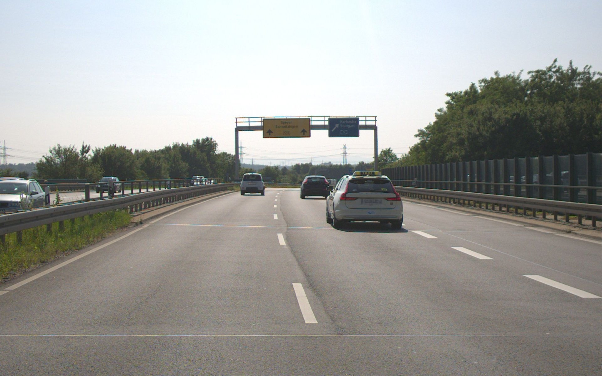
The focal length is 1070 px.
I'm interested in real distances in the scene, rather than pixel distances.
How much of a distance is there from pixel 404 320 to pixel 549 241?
569 inches

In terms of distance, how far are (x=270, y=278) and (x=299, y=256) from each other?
14.0 ft

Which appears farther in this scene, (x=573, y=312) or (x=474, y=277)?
(x=474, y=277)

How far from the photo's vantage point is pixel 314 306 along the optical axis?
12278 mm

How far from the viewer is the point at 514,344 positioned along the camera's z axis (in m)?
9.63

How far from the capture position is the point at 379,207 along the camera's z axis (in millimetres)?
27474

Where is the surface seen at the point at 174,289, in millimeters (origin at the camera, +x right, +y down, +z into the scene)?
(-1616, 1363, 13928)

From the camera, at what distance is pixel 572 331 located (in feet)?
34.7

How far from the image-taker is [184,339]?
971cm

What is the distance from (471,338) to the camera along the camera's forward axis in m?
9.98

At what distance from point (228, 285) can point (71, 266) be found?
369cm

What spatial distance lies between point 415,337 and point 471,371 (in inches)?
65.8

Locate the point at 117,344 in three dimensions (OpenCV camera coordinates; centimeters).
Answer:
(-160, 141, 951)

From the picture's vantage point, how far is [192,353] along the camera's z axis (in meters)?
9.00

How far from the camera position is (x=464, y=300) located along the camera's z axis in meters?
13.1

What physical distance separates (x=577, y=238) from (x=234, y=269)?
1236 cm

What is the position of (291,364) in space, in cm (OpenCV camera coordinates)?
(-6, 142, 854)

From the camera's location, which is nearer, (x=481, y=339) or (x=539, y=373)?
(x=539, y=373)

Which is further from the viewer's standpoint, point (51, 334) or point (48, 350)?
point (51, 334)

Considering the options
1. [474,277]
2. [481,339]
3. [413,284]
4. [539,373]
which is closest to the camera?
[539,373]

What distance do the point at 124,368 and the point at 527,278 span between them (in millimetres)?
9131

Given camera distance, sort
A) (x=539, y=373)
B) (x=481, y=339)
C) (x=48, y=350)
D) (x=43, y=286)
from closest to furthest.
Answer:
(x=539, y=373)
(x=48, y=350)
(x=481, y=339)
(x=43, y=286)

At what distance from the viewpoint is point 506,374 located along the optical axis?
8.27m
